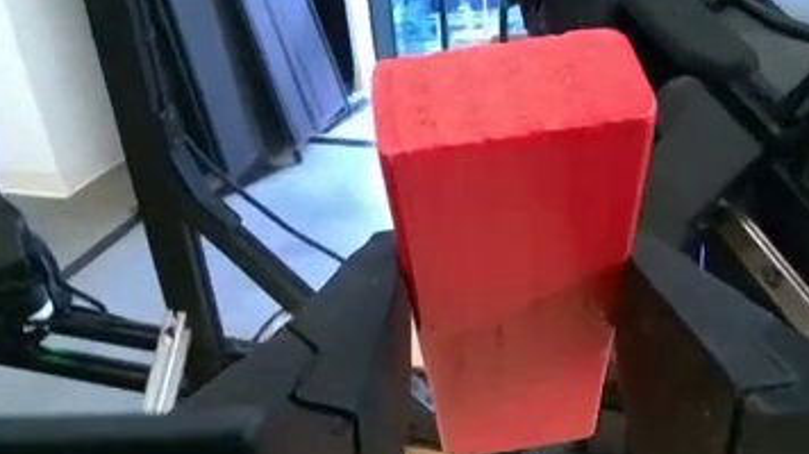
Input: Teleop here, how wide is the red block so I can set the jaws, in cm? Round it.
Output: approx. 3 cm
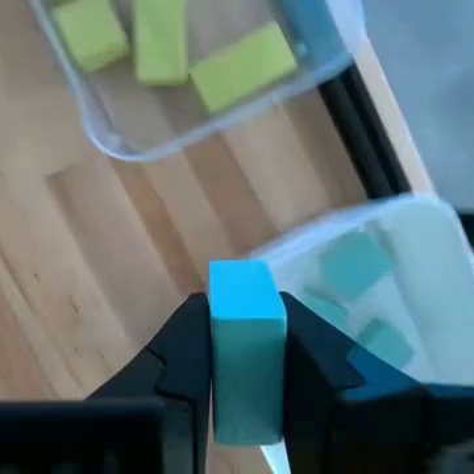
Input: Teleop here, how wide is the yellow-green block @ (242, 67) so I can set the jaws, in cm? Round it.
Output: approx. 3 cm
